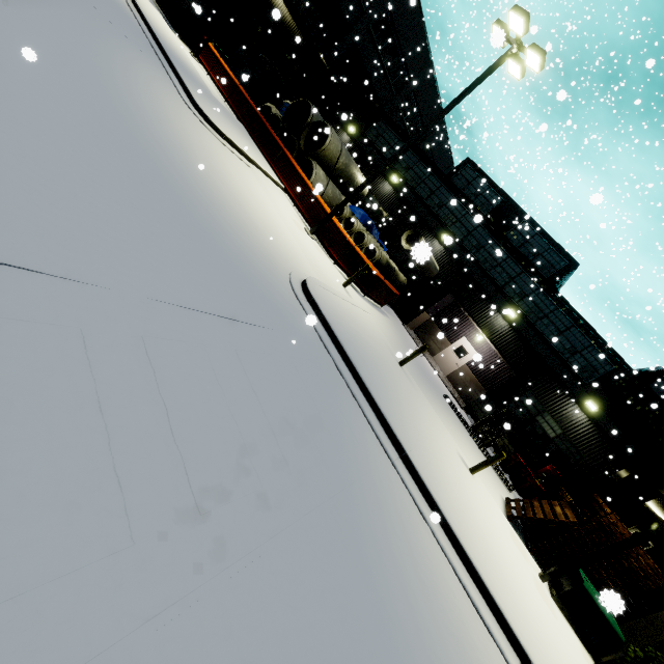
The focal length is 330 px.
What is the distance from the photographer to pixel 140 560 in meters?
2.27

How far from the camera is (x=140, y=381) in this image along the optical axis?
3143mm

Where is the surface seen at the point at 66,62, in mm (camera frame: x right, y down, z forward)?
(-4894, -4970, 6129)

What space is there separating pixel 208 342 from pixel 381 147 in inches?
976

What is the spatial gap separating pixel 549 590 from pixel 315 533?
9666 mm

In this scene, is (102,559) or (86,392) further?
(86,392)

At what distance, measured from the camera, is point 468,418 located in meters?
18.7

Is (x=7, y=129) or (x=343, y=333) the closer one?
(x=7, y=129)

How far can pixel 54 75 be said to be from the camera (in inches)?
216

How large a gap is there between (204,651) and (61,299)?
120 inches

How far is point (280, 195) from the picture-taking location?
14.8 metres

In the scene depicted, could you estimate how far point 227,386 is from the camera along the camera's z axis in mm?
4094

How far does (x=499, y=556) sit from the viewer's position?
762 centimetres

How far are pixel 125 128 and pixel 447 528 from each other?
9.92 metres

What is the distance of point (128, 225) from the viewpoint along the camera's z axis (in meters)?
4.50

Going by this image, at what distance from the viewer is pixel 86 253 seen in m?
3.60

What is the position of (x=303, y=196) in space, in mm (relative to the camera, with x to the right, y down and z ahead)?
(-1328, -6302, 15453)

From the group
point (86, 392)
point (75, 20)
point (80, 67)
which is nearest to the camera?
point (86, 392)

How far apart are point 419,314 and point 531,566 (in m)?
14.2

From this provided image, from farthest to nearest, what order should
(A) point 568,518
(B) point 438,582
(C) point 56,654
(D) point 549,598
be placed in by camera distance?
1. (A) point 568,518
2. (D) point 549,598
3. (B) point 438,582
4. (C) point 56,654

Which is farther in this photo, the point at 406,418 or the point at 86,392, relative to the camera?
the point at 406,418

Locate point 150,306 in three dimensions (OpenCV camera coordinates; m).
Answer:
(-2.12, -0.30, 3.88)

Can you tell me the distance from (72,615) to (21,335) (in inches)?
76.2
